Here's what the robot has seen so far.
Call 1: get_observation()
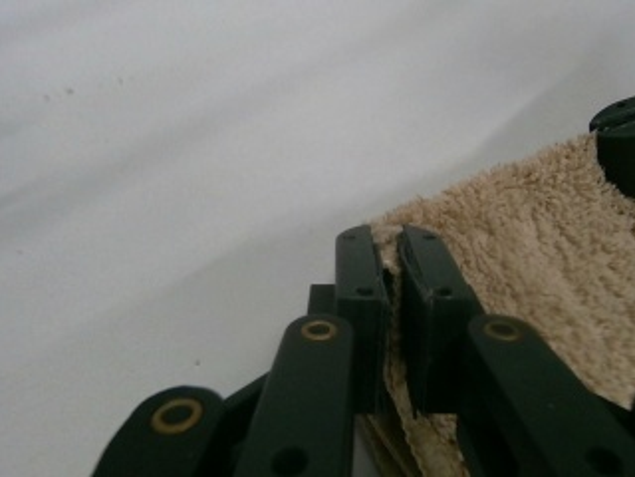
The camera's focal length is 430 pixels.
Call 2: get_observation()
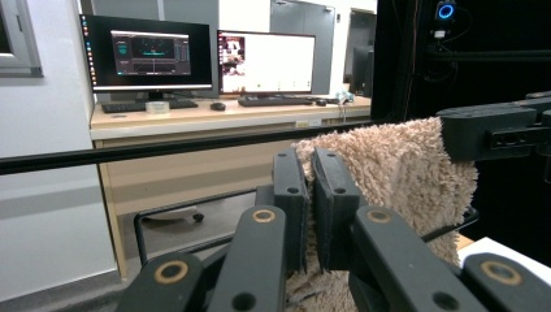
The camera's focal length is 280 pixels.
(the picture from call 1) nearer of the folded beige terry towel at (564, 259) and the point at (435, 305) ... The point at (435, 305)
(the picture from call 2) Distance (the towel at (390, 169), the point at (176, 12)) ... 185 centimeters
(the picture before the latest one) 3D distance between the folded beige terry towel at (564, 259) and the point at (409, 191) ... 5 centimeters
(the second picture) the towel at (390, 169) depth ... 13 centimeters
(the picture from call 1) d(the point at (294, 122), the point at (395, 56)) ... 6 centimeters
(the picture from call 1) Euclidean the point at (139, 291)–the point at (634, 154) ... 15 centimeters
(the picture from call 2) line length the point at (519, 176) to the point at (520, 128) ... 133 centimeters
